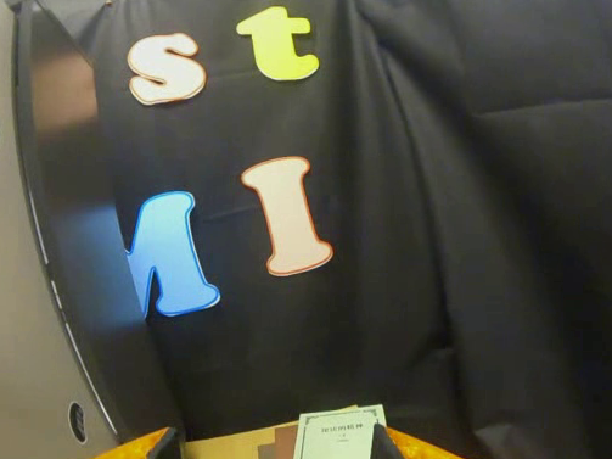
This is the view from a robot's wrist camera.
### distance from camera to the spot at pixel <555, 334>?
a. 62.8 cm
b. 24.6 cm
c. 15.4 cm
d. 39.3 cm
a. 62.8 cm

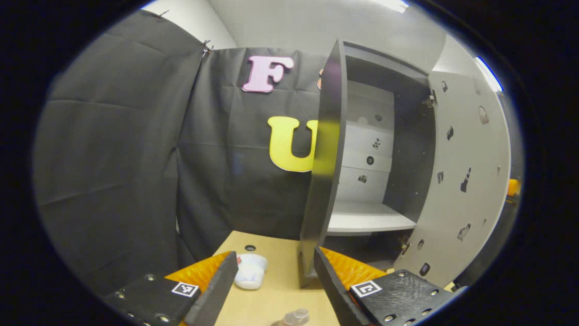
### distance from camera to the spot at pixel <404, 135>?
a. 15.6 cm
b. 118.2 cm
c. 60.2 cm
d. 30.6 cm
c. 60.2 cm

